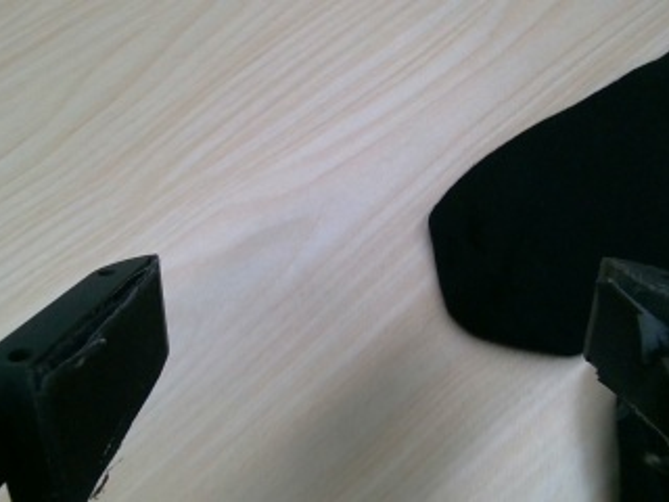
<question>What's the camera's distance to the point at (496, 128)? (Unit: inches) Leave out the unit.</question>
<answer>7.5</answer>
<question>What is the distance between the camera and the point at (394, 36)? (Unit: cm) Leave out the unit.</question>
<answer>21.2</answer>
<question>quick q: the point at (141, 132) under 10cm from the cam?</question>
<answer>no</answer>
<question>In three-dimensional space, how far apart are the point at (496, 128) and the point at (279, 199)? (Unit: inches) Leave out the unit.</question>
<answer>3.8</answer>
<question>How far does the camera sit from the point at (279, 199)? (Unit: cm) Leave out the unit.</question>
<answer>18.6</answer>
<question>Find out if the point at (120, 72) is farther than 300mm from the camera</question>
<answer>no</answer>
